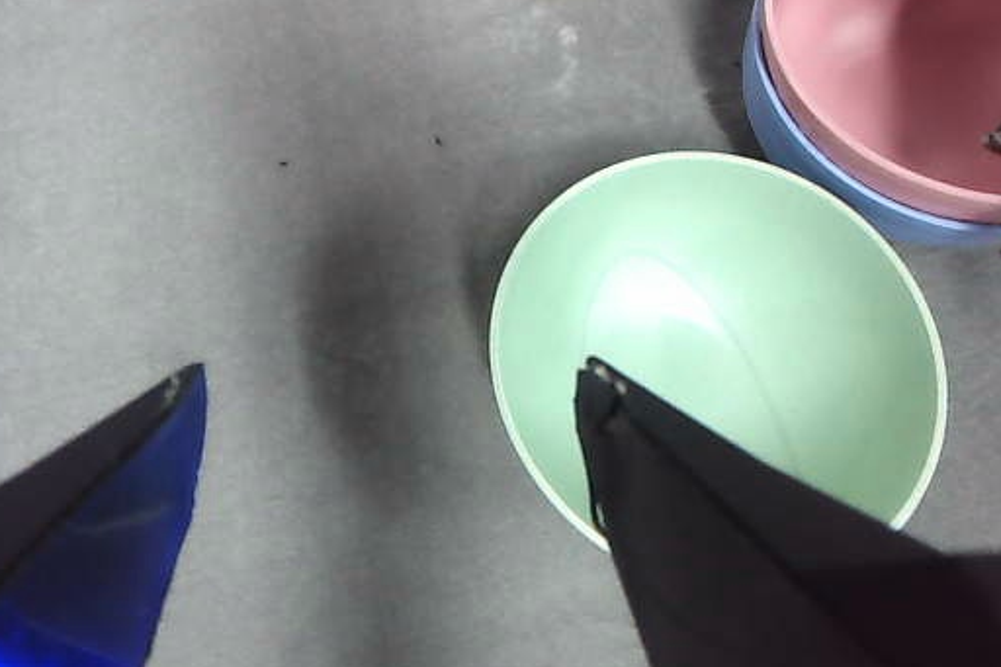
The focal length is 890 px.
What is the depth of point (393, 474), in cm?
36.8
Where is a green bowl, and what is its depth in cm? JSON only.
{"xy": [722, 347], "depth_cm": 36.4}
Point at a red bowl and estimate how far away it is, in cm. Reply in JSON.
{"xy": [898, 34], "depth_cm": 40.7}
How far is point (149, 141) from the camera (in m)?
0.433
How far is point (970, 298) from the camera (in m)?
0.378
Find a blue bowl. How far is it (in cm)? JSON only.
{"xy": [790, 141], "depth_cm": 34.3}
